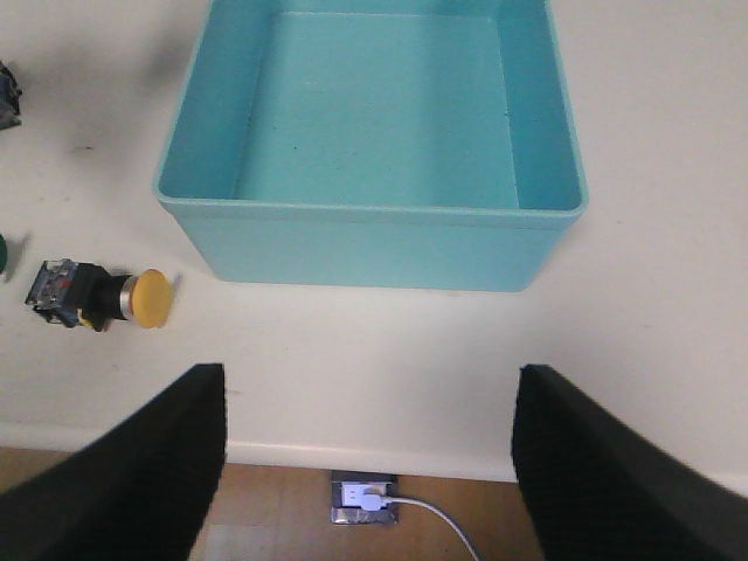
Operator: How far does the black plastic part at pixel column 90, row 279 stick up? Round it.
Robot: I'd say 3 centimetres.
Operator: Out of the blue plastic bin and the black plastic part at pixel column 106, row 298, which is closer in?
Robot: The black plastic part.
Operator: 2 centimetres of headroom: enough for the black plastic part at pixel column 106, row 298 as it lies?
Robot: no
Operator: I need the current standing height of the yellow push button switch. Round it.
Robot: I'd say 3 centimetres.
